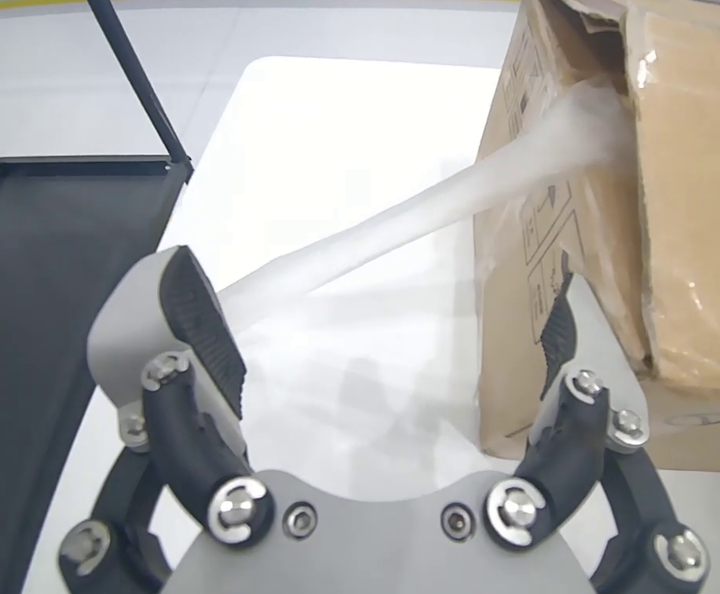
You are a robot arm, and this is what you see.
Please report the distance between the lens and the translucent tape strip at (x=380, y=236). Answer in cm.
around 19.2 centimetres
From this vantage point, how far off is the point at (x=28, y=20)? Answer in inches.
around 66.8 inches
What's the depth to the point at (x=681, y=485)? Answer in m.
around 0.216 metres
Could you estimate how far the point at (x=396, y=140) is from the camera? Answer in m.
around 0.364 metres
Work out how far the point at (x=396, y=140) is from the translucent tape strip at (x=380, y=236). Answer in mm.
around 216 millimetres
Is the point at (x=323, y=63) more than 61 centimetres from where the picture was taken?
no
